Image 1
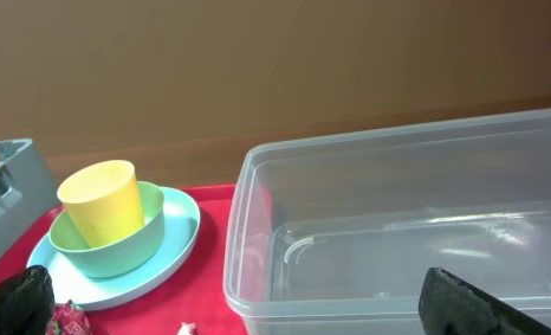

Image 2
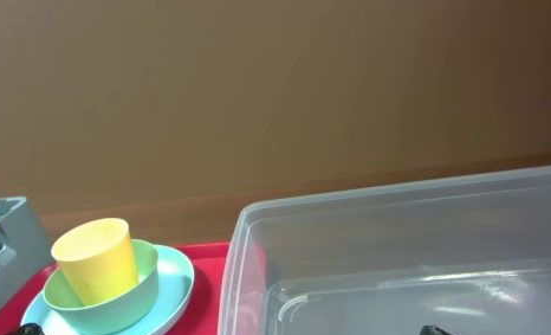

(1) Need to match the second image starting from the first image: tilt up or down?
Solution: up
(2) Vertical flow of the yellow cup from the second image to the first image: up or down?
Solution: up
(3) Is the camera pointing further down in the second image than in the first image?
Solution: no
